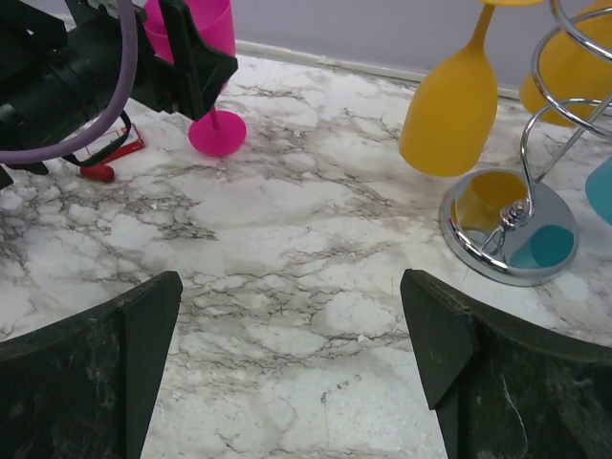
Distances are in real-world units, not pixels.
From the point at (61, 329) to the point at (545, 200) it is 47.6 centimetres.
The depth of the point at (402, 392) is 33.8 centimetres.
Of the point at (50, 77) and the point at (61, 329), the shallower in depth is the point at (61, 329).
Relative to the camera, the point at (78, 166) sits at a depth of 45.4 centimetres.
